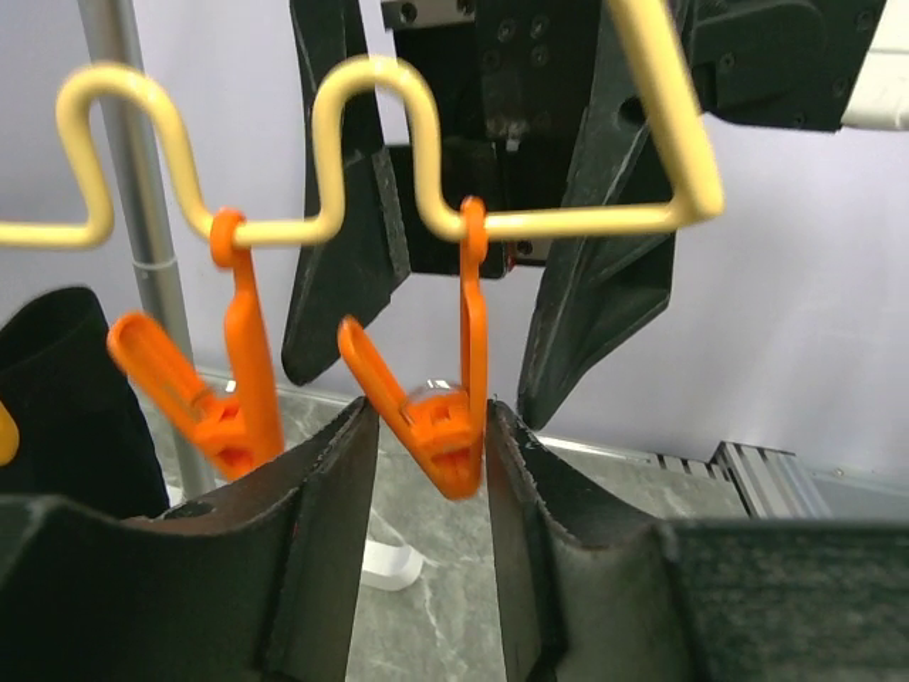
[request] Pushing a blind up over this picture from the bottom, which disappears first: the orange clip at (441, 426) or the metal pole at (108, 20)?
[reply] the orange clip
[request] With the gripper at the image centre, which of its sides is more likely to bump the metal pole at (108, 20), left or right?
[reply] left
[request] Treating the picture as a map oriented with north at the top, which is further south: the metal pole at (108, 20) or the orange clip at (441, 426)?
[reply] the orange clip
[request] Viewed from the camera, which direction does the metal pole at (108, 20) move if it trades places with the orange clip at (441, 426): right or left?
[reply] right
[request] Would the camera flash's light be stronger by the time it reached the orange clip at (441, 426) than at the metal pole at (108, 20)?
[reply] yes
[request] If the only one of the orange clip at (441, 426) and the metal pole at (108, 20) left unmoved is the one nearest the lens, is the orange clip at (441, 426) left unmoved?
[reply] yes
